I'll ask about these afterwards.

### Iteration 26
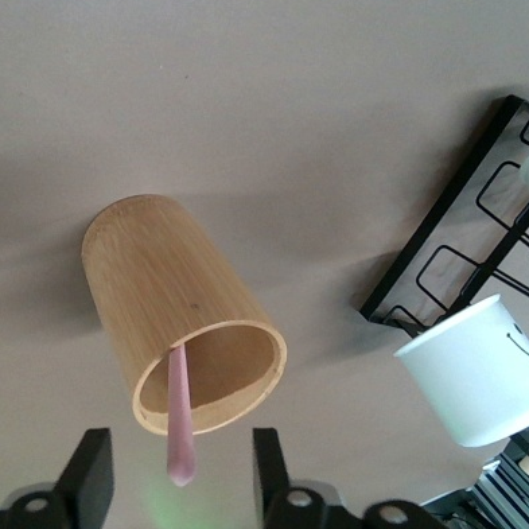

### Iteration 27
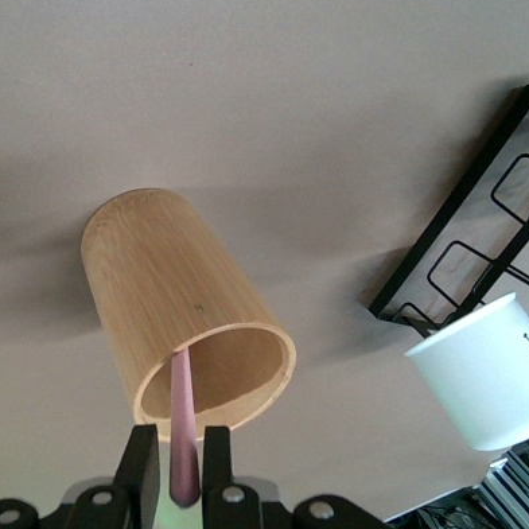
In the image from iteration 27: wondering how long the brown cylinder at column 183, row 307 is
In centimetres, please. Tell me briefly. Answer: Roughly 14.2 cm.
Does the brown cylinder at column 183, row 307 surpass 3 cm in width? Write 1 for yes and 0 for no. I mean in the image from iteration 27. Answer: 1
